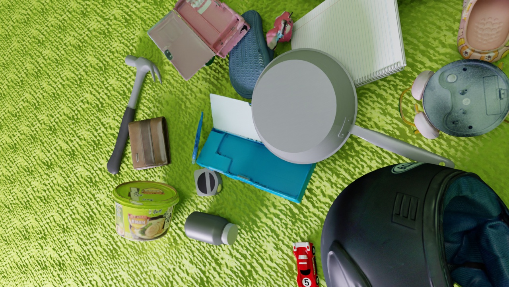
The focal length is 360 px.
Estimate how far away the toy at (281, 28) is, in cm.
73.4
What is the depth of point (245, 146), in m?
0.70
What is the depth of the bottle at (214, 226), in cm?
77.5
